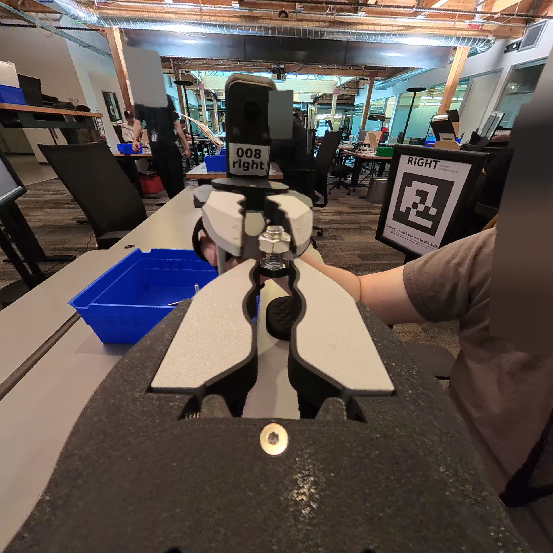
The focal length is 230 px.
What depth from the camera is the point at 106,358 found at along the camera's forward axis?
402 millimetres

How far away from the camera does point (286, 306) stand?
1.658ft

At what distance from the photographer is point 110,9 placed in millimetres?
3962

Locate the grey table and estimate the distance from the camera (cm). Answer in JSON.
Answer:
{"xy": [45, 374], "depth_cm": 37.3}

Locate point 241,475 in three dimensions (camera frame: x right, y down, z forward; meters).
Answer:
(-0.007, 0.038, 0.044)

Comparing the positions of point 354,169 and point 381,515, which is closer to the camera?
point 381,515

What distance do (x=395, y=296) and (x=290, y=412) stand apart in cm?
24.3

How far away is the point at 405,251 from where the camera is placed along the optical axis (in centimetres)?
77.0

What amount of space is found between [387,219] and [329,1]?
538.2 cm

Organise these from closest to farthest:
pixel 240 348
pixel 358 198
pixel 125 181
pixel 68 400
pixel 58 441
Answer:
pixel 240 348 < pixel 58 441 < pixel 68 400 < pixel 125 181 < pixel 358 198

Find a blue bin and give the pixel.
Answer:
(143, 299)

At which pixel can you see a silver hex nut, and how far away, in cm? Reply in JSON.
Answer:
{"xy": [274, 243], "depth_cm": 11.6}

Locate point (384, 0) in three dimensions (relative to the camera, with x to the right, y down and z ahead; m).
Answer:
(1.919, -4.920, 4.139)

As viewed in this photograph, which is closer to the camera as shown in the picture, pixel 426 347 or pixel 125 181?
pixel 426 347

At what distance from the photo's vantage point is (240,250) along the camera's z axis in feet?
0.399

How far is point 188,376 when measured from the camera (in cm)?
6.6

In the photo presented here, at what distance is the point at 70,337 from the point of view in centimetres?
43.9

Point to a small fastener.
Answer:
[196, 288]

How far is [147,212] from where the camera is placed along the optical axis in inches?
131.40

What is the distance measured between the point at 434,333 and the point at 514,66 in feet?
22.344

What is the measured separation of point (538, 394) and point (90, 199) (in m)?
1.601
